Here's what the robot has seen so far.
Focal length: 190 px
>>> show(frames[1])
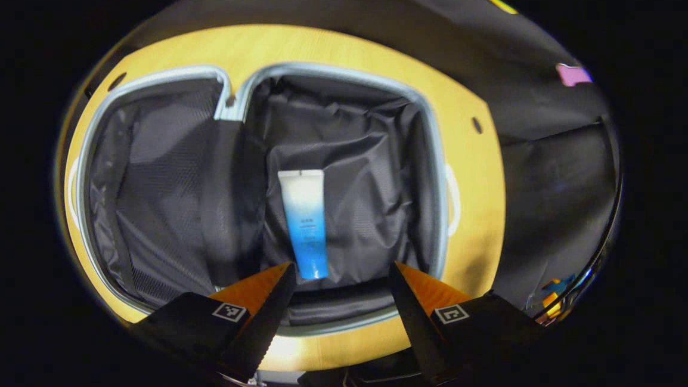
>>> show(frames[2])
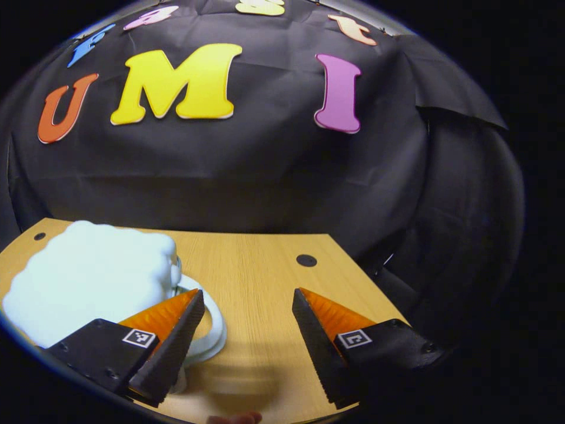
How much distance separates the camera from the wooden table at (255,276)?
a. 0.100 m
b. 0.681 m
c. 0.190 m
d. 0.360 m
d
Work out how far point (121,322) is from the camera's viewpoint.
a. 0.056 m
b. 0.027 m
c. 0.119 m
a
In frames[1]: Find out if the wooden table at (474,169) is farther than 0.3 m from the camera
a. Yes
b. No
a
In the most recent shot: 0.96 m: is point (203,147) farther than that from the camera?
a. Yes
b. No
b
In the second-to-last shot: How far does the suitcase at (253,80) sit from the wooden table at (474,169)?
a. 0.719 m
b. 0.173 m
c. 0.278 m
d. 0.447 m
d
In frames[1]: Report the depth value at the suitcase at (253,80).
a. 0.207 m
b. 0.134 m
b
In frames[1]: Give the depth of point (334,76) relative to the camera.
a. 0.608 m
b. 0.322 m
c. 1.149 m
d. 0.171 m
d
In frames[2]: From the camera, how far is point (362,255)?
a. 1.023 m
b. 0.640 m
b
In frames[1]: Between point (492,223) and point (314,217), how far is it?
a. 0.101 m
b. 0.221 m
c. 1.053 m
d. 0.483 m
d
